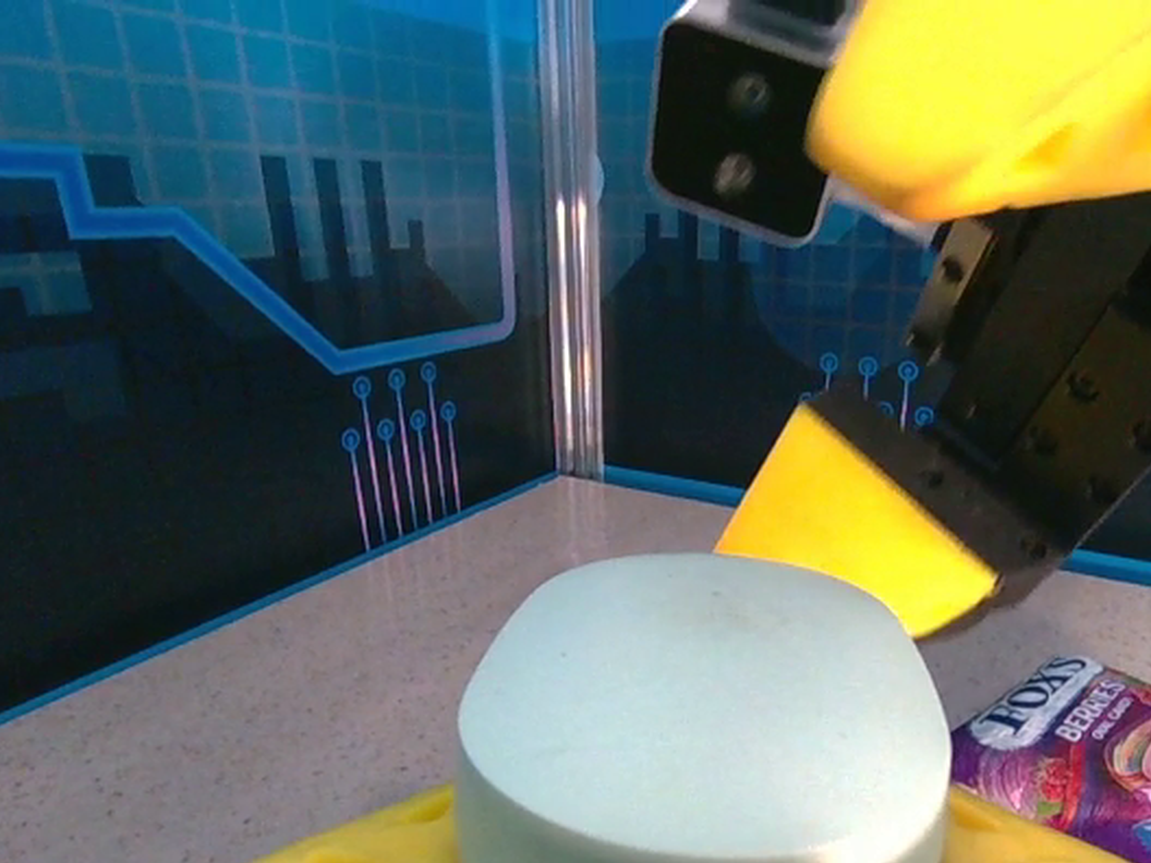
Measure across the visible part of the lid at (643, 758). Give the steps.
Actual span ≈ 3.5 cm
Edges: (461, 758), (949, 758)
Span in pixels = 949 − 461 = 488 px
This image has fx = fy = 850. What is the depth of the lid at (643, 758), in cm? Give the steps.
Depth = focal length × actual span ÷ span in pixels = 850 × 3.5 ÷ 488 = 6.1 cm
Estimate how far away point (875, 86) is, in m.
0.074
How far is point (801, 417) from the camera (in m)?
0.189
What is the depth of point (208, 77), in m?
0.533
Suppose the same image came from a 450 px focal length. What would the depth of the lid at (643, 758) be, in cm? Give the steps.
Depth = focal length × actual span ÷ span in pixels = 450 × 3.5 ÷ 488 = 3.2 cm
